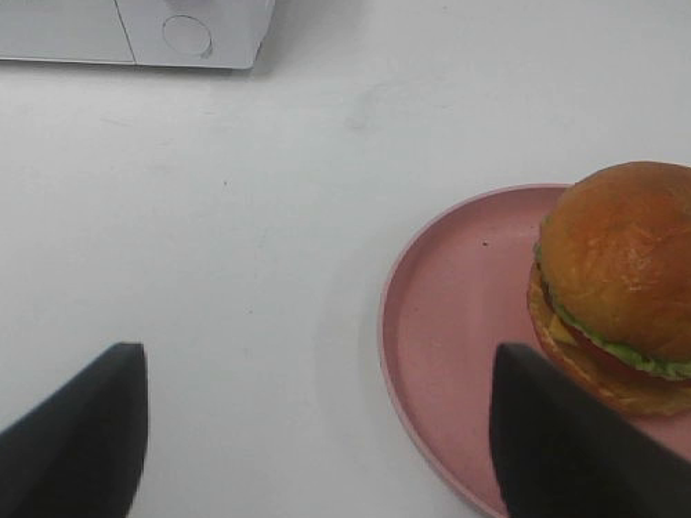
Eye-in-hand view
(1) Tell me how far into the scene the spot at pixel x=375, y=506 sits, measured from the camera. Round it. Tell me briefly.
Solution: Estimated at 14 inches.
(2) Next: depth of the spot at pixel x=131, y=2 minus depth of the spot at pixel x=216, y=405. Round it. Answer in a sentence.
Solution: That's about 4 inches.
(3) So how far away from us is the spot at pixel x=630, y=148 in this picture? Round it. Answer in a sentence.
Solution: The depth is 19 inches.
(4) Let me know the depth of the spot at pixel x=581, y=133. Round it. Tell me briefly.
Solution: Roughly 19 inches.
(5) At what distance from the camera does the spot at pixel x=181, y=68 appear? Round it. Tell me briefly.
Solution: Looks like 21 inches.
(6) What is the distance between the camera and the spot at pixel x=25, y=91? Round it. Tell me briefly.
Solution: 21 inches, roughly.
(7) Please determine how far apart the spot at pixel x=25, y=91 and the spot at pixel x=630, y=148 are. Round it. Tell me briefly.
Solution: Somewhere around 18 inches.
